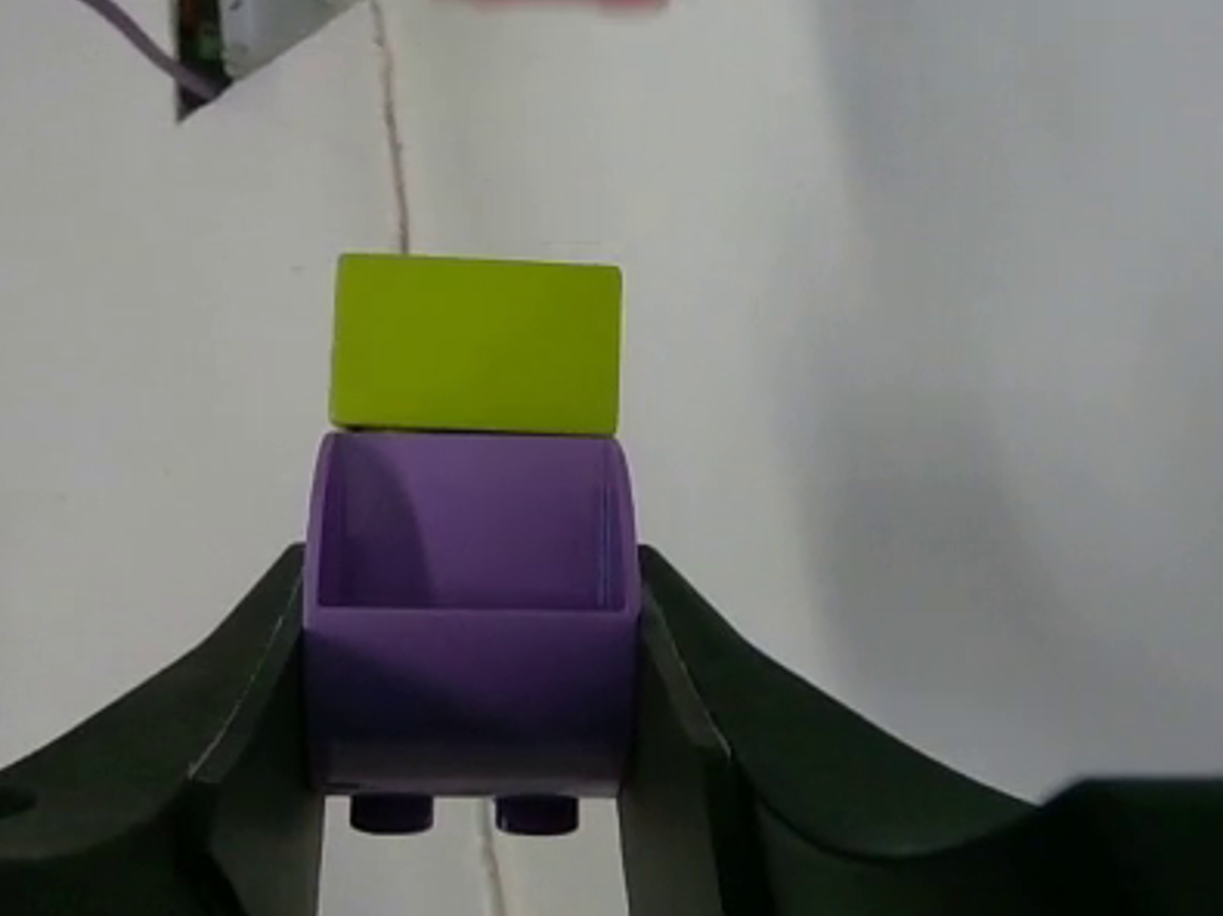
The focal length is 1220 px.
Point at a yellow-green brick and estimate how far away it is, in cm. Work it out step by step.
Pixel: (447, 341)
Endpoints: (336, 341), (618, 350)
Apparent size = √((618 − 336)² + (350 − 341)²) = 282 px
Real size ≈ 3.1 cm
Depth = focal length × real size ÷ apparent size = 1220 × 3.1 ÷ 282 = 13.4 cm
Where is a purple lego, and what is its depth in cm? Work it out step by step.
Pixel: (475, 583)
Endpoints: (467, 792), (476, 436)
Apparent size = √((476 − 467)² + (792 − 436)²) = 356 px
Real size ≈ 3.7 cm
Depth = focal length × real size ÷ apparent size = 1220 × 3.7 ÷ 356 = 12.7 cm
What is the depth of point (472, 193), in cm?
47.9
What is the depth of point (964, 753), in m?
0.333
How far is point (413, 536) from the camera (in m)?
0.128
